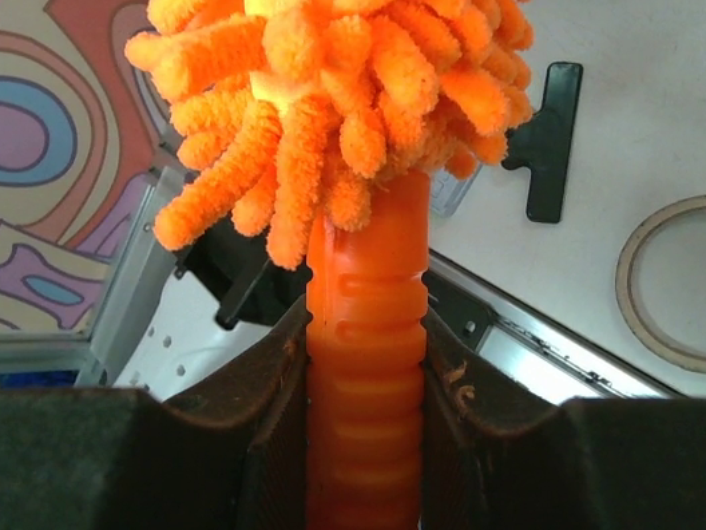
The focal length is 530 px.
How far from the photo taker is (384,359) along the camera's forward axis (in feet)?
0.335

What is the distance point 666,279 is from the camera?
0.283m

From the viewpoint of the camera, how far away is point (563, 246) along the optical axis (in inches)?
12.53

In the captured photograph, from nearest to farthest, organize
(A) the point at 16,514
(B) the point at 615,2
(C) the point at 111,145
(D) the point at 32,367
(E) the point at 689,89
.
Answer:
(A) the point at 16,514 < (E) the point at 689,89 < (B) the point at 615,2 < (C) the point at 111,145 < (D) the point at 32,367

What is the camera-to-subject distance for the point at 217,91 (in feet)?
0.304

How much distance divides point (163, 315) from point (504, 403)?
0.253m

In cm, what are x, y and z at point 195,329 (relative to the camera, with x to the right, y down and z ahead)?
(-8.2, 3.4, 28.1)

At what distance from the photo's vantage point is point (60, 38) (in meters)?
0.463

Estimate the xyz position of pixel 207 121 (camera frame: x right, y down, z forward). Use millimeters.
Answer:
(-25, -25, 92)

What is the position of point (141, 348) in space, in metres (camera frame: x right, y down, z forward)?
(-0.118, 0.047, 0.301)

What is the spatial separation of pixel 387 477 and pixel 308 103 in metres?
0.070

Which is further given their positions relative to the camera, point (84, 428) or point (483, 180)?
point (483, 180)

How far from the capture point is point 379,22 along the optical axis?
83mm

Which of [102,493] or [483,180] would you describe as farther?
[483,180]

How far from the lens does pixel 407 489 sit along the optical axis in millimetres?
105

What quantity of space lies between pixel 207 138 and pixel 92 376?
58.9cm

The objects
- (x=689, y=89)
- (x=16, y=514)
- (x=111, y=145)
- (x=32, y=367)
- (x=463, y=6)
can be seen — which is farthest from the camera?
(x=32, y=367)

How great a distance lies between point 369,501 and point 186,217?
6.3 centimetres

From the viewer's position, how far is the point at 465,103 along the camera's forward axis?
9.0 cm

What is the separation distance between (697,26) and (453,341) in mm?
290

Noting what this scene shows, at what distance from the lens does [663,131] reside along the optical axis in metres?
0.292

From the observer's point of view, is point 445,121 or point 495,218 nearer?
point 445,121

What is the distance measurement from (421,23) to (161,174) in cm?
53.3
